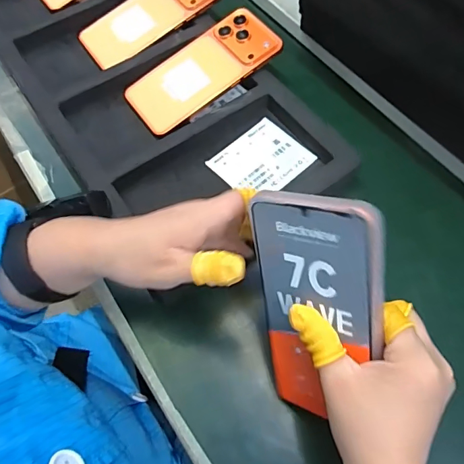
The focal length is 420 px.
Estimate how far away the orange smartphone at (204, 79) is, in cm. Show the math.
Edges: (138, 115), (265, 24)
Physical span across the line of sight ≈ 16.5 cm
Apparent span = √((265 − 138)² + (115 − 24)²) = 156 px
Distance from the camera = focal length × physical span ÷ apparent span = 420 × 16.5 ÷ 156 = 44.4 cm
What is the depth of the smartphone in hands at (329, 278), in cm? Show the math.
Edges: (324, 195), (324, 418)
Physical span across the line of sight ≈ 13.6 cm
Apparent span = 418 − 195 = 223 px
Distance from the camera = focal length × physical span ÷ apparent span = 420 × 13.6 ÷ 223 = 25.6 cm
